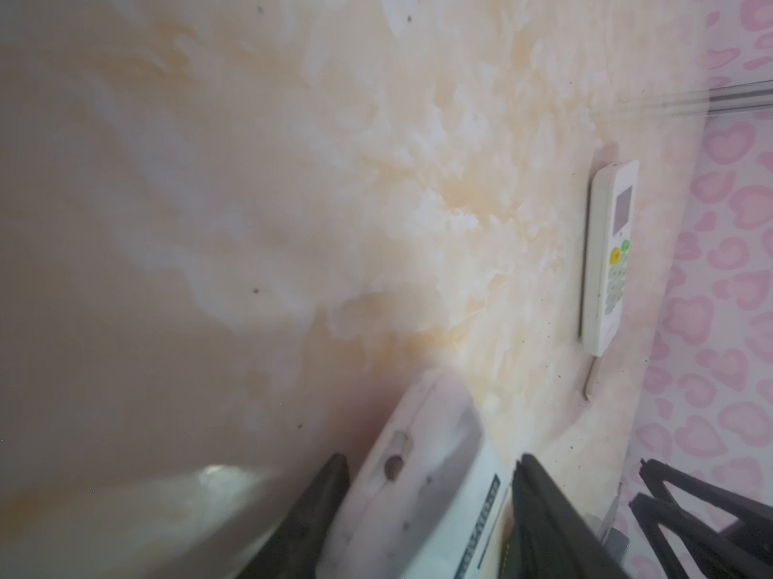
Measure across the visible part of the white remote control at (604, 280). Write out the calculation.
Real span ≈ 12.9 cm
Opposite edges: (597, 356), (616, 163)
Apparent span = √((616 − 597)² + (356 − 163)²) = 194 px
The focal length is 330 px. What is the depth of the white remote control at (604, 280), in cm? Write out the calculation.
Distance from the camera = focal length × real span / apparent span = 330 × 12.9 / 194 = 21.9 cm
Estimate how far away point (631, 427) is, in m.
0.623
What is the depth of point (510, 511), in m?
0.215
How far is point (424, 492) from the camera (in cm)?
8.5
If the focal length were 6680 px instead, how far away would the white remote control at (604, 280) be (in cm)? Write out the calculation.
Distance from the camera = focal length × real span / apparent span = 6680 × 12.9 / 194 = 444.2 cm
